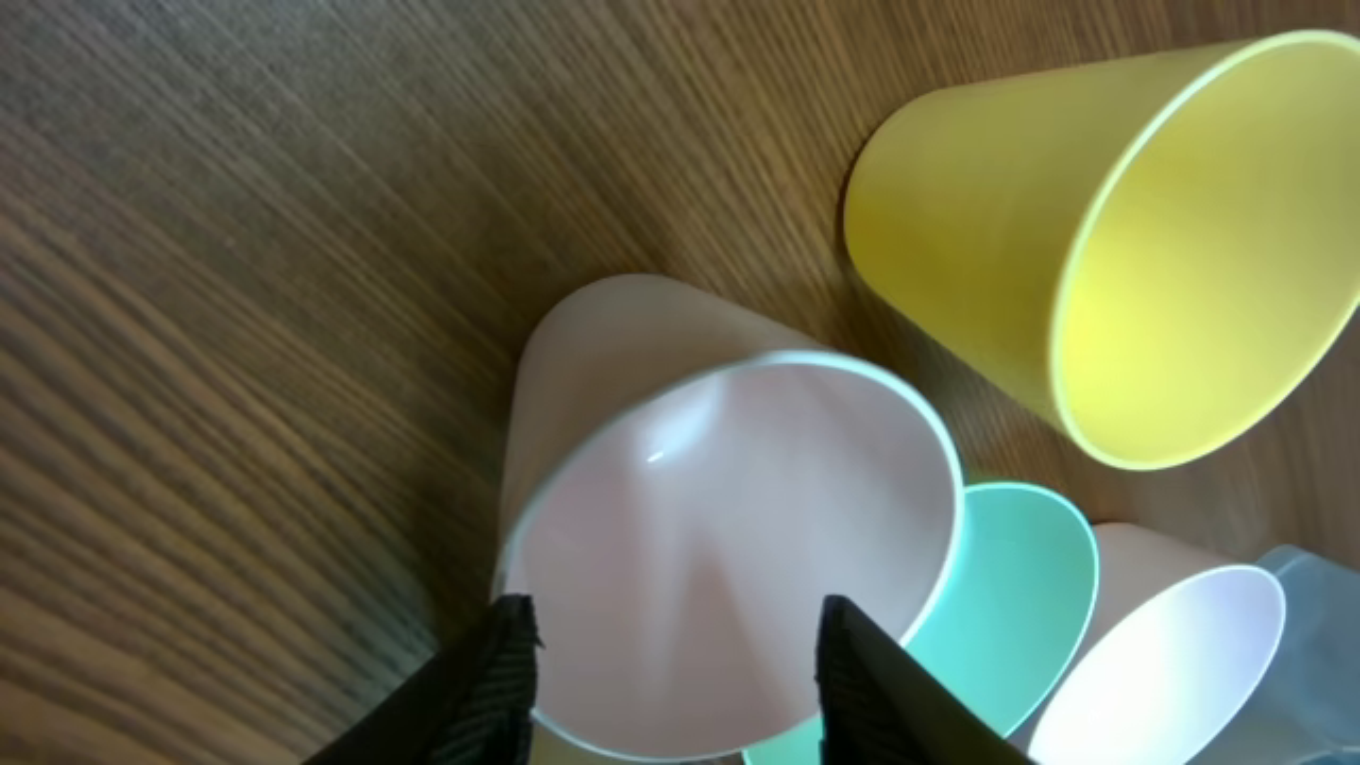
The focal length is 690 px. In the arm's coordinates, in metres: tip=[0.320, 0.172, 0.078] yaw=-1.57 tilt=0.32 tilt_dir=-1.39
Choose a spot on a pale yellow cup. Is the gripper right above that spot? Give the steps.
Pale yellow cup: at (1135, 304)
Going straight down, the gripper lands at: (564, 380)
Offset right in the image ~ 0.126 m
Offset up in the image ~ 0.025 m
Image right, in the arm's axes = (cos(yaw), sin(yaw)) = (cos(-1.57), sin(-1.57)) = (0.001, -1.000)
Image up, in the arm's axes = (-sin(yaw), cos(yaw)) = (1.000, 0.001)
Move = offset right * image right + offset up * image up = 0.126 * (0.001, -1.000) + 0.025 * (1.000, 0.001) = (0.025, -0.126) m
Target = tip + move = (0.320, 0.172) + (0.025, -0.126) = (0.345, 0.046) m
Length of the move = sqrt(0.025**2 + (-0.126)**2) = 0.128 m
Lined up (within 0.02 m)? 0.128 >= 0.02, so no
